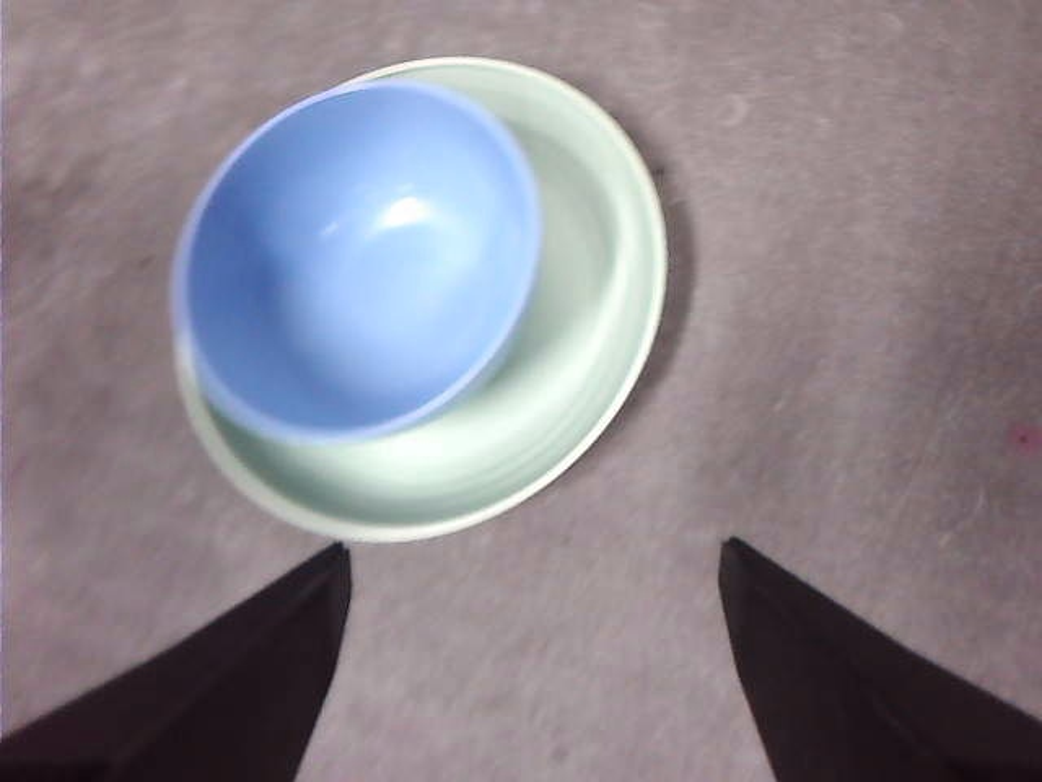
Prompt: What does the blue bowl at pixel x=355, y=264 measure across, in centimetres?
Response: Approximately 14.1cm

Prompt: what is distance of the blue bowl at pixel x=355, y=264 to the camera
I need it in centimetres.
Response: Approximately 32.8cm

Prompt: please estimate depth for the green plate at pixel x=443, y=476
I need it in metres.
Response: Approximately 0.291m

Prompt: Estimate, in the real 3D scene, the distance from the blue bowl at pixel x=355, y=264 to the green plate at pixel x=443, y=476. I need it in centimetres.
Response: Approximately 10.7cm

